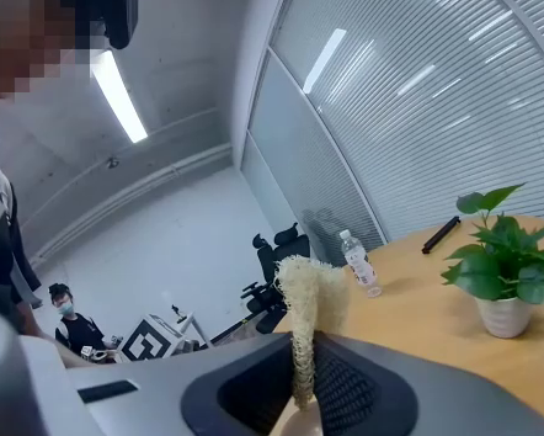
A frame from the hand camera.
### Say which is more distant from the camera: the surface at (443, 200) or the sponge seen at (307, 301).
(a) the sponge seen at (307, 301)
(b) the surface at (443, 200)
b

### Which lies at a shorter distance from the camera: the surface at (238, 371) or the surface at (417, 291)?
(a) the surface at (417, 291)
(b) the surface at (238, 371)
b

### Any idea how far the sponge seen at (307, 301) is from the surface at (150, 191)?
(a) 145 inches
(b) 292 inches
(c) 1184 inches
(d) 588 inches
a

